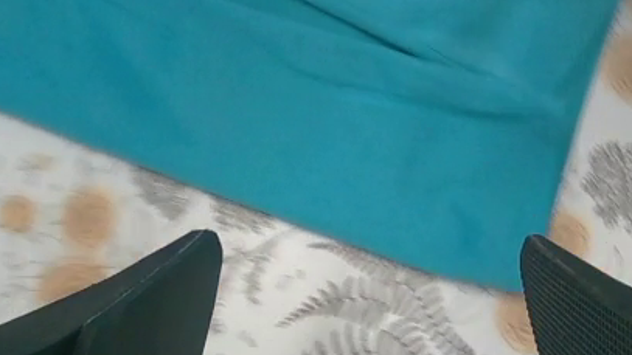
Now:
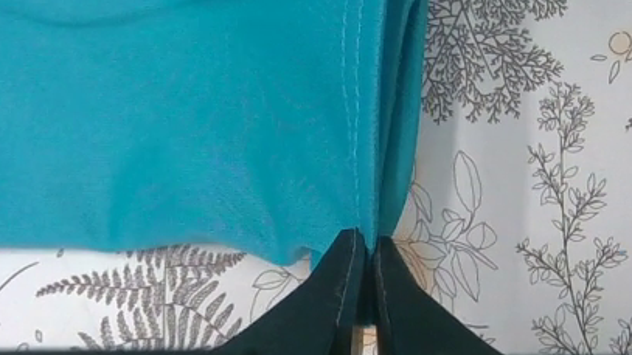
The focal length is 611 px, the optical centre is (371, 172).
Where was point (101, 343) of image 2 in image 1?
[341, 292]
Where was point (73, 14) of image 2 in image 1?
[405, 82]
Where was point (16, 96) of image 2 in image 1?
[348, 117]
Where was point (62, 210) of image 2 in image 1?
[350, 197]
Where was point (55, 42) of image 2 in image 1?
[385, 94]
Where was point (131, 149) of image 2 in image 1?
[411, 175]
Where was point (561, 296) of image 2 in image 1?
out of view
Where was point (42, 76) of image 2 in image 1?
[370, 111]
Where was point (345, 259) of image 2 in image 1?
on the gripper
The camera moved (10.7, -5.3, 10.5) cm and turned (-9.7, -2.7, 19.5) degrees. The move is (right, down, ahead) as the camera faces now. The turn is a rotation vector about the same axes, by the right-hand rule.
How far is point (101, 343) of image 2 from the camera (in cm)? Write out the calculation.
Match in image 1: (341, 292)
Lens distortion: small
Without the rotation = (341, 292) rotated by (9.7, 2.7, -19.5) degrees = (393, 187)
Shift in x = 393 - 101 = 292 px
Pixels from centre = 393 - 371 = 22 px
Depth = (focal length * move right - pixels from centre * move ahead) / shift = (611 * 10.7 - 22 * 10.5) / 292 = (6537.7 - 231) / 292 = 6306.7 / 292 = 21.6 cm
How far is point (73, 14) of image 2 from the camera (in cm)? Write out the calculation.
Match in image 1: (405, 82)
Lens distortion: small
Without the rotation = (405, 82) rotated by (9.7, 2.7, -19.5) degrees = (384, -37)
Shift in x = 384 - 73 = 311 px
Pixels from centre = 384 - 371 = 13 px
Depth = (focal length * move right - pixels from centre * move ahead) / shift = (611 * 10.7 - 13 * 10.5) / 311 = (6537.7 - 136.5) / 311 = 6401.2 / 311 = 20.6 cm
